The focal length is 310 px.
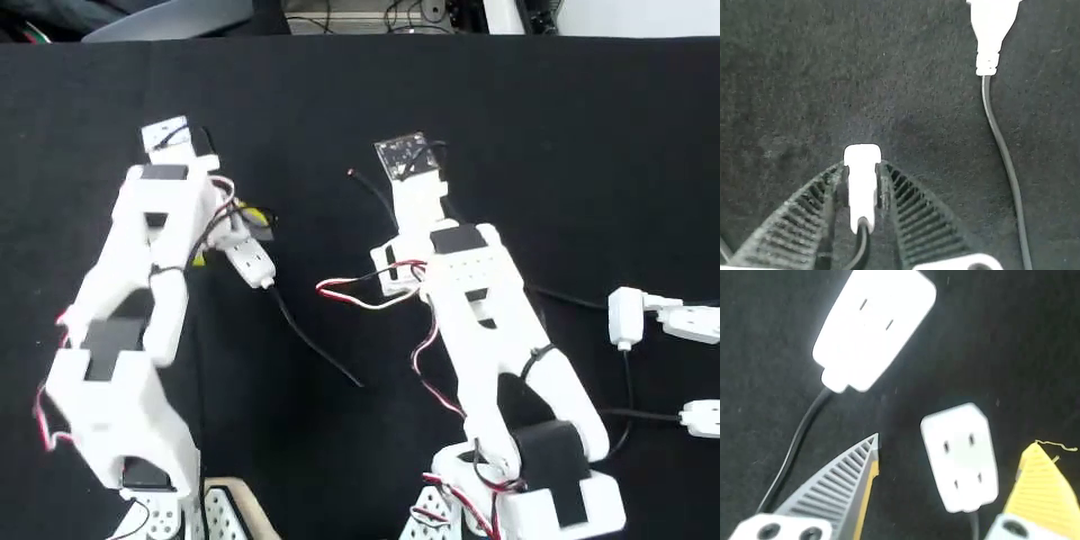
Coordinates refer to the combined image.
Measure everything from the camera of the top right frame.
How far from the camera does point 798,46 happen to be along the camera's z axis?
0.15 metres

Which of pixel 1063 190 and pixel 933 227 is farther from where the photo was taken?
pixel 1063 190

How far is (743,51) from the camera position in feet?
0.50

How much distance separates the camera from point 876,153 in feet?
0.43

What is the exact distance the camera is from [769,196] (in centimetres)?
16.2

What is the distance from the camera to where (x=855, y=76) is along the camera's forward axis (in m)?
0.15

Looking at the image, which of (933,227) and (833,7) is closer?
(933,227)

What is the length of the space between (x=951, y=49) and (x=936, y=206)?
0.09 meters

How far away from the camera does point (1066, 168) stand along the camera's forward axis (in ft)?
0.54

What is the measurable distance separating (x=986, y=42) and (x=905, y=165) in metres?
0.07

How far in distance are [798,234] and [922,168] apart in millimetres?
86

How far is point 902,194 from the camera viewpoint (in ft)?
0.36

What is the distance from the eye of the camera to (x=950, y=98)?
0.519ft

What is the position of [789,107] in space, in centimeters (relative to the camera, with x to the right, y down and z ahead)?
(-5.6, -1.4, 15.6)

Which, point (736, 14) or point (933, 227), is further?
point (736, 14)

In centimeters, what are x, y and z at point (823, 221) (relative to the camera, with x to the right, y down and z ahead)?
(-2.3, 2.6, 9.3)

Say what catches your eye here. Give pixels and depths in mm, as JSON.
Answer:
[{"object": "small white two-prong plug", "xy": [863, 189], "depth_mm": 123}]

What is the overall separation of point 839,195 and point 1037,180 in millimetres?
106
